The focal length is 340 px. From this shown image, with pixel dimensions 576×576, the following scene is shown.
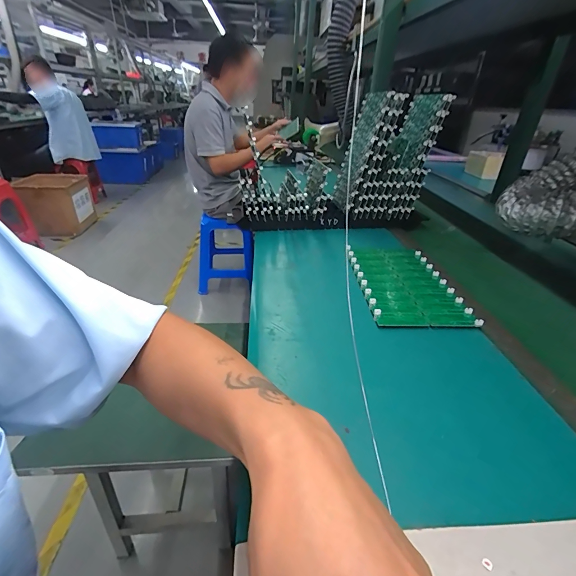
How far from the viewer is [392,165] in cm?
72.0

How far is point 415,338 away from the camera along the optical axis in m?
0.423

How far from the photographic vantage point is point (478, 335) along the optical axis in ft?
1.420

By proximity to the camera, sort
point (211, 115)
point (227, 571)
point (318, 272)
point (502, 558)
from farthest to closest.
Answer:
point (211, 115), point (227, 571), point (318, 272), point (502, 558)

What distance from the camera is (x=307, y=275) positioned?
0.568 m

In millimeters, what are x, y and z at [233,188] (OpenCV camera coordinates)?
(-277, -505, 1713)

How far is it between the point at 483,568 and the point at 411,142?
28.82 inches

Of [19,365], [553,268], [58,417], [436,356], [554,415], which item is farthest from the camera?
[553,268]

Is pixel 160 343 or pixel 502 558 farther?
pixel 160 343

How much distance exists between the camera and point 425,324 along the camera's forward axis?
1.465ft

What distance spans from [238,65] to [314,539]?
1.726 m

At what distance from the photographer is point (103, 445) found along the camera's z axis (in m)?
0.685

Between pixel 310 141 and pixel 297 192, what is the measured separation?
2.820 feet

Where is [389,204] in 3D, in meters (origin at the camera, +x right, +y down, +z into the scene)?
(0.226, -0.185, 0.750)

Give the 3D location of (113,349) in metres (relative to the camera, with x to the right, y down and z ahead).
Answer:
(-0.138, 0.049, 0.267)

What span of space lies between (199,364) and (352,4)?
4.901ft

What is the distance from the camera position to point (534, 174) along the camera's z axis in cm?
65.3

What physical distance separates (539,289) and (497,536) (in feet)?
1.481

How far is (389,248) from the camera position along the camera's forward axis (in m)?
0.668

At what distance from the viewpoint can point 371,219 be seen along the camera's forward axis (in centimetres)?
76.4

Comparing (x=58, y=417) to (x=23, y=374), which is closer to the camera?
(x=23, y=374)

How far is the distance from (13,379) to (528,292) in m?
0.671

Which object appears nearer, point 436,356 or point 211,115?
point 436,356
